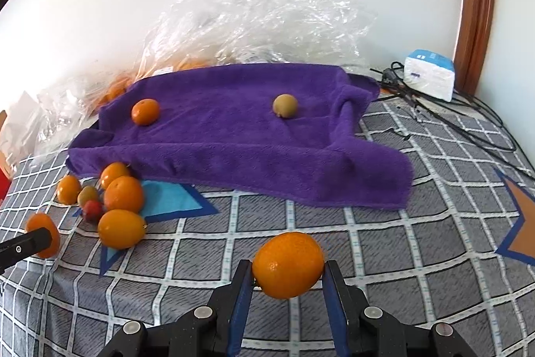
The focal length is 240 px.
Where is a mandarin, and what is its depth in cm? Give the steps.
Pixel: (287, 264)
Edge pixels: (259, 286), (318, 244)
Apparent size = sqrt((318 - 259)^2 + (286 - 244)^2) = 72 px
Physical size: about 3.4 cm
Depth = focal length * physical size / apparent size = 240 * 3.4 / 72 = 11.3 cm
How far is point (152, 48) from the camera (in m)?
0.342
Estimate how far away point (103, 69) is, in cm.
38.7
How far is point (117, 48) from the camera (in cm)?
35.9
